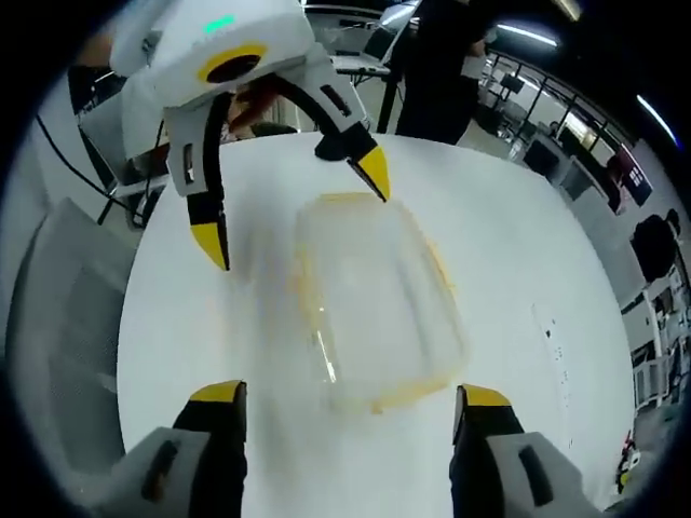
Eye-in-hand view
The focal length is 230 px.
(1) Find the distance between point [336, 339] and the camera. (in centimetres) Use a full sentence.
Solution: Measured from the camera, point [336, 339] is 21.1 cm away.
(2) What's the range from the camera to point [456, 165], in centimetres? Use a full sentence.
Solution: Point [456, 165] sits 42.3 cm from the camera.
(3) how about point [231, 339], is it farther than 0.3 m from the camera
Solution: Nope
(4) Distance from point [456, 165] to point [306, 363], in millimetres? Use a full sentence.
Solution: The segment joining point [306, 363] and point [456, 165] has a length of 488 mm.
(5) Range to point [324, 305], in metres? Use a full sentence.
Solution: From where the picture was taken, point [324, 305] is about 0.227 m away.
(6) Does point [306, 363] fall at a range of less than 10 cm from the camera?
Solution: Nope
